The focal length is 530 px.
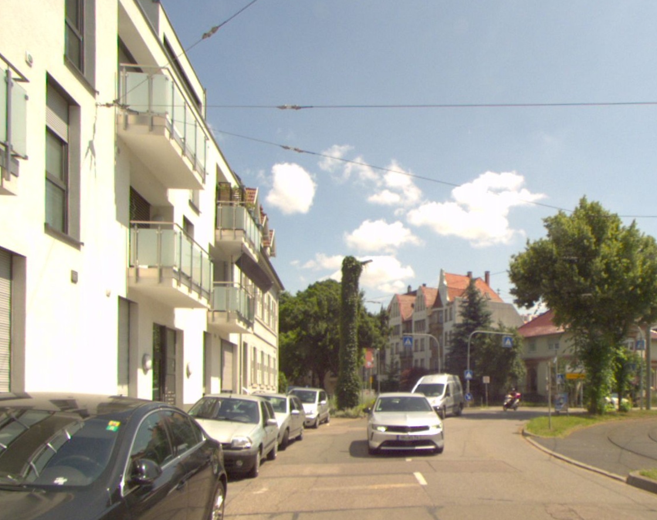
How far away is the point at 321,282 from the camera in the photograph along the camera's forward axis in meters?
76.7

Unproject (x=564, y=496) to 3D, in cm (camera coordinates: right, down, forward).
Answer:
(371, 361, 736)

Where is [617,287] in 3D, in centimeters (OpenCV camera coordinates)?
(1493, 114, 2590)

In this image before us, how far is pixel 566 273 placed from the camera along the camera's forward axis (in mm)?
25713

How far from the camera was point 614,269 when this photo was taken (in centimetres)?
2581

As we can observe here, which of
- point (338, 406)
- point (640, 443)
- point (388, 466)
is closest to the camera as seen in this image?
point (388, 466)

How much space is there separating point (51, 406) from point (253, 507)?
4.09 meters

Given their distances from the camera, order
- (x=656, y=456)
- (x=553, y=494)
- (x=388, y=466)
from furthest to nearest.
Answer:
1. (x=656, y=456)
2. (x=388, y=466)
3. (x=553, y=494)

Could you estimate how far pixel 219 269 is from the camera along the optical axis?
22.2 m

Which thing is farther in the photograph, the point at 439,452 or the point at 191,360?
the point at 191,360

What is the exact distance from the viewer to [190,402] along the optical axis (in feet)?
54.0

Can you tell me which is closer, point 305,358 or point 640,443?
point 640,443

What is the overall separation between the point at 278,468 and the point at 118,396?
3.88m

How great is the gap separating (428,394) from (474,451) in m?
14.1

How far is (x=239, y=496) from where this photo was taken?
26.6ft

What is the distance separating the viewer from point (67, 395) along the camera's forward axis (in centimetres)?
984

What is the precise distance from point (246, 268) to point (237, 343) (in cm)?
357

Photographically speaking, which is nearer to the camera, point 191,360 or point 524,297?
point 191,360

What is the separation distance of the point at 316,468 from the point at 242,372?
12.6 m

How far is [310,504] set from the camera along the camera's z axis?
733cm

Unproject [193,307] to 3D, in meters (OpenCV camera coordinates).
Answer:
(-3.32, 1.29, 14.51)

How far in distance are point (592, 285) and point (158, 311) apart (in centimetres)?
2067

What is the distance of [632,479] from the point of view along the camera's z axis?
29.1ft
